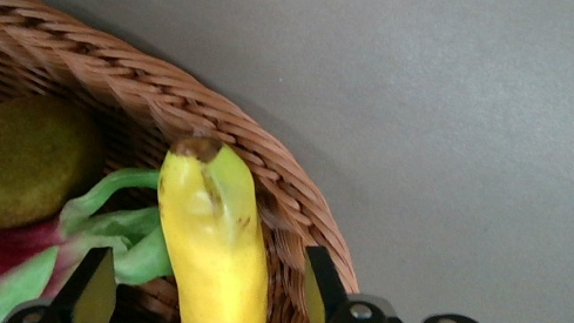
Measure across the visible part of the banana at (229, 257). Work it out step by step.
True size ≈ 4.0 cm
Edges: (171, 264), (266, 253)
Size in the image = √((266 - 171)² + (264 - 253)²) = 96 px
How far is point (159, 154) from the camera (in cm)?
24.5
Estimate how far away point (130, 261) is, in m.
0.200
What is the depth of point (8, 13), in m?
0.188
